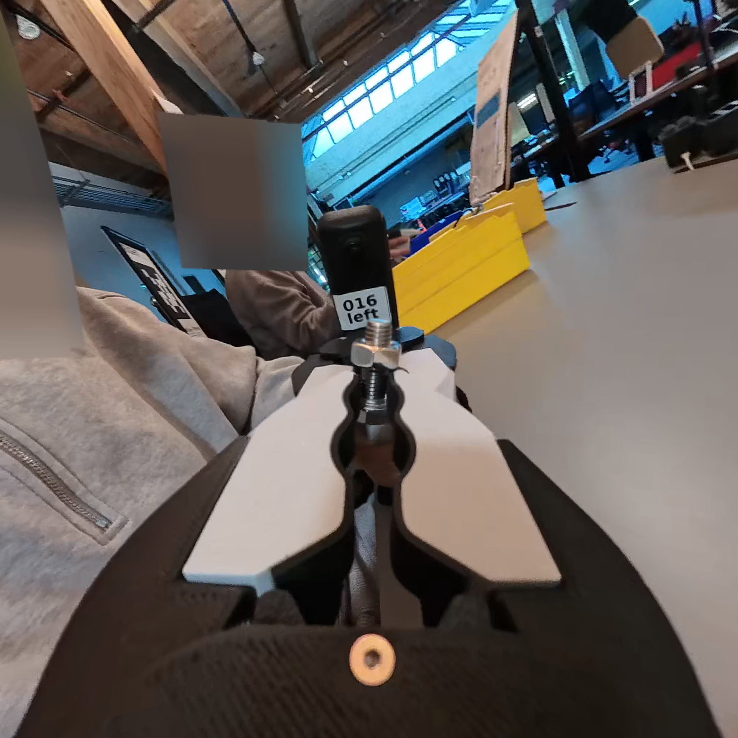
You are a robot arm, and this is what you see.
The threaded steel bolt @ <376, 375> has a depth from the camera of 0.4 feet.
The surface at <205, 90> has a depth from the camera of 14.3 feet.
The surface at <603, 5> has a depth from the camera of 7.1 feet.
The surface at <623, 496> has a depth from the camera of 0.6 feet.
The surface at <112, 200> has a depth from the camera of 15.0 feet.
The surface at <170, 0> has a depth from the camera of 9.9 feet.
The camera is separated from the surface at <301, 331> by 3.4 feet.
